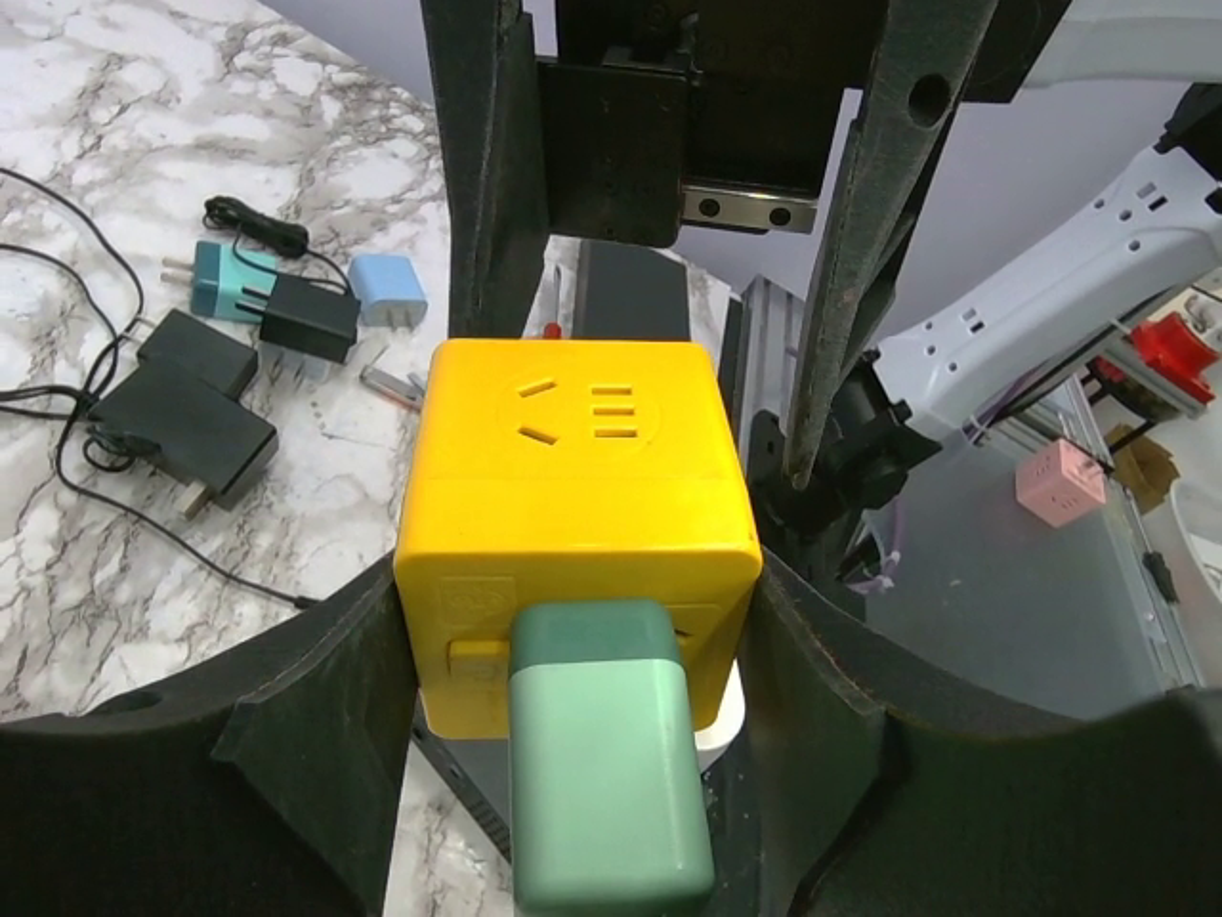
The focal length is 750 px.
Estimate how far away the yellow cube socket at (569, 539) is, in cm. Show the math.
Physical size ≈ 5.6 cm
Edges: (400, 539), (757, 539)
Size in pixels = 757 - 400 = 357 px
Depth = focal length * physical size / size in pixels = 750 * 5.6 / 357 = 11.8 cm
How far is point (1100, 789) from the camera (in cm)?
4.2
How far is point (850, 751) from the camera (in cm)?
7.6
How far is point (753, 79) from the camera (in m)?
0.178
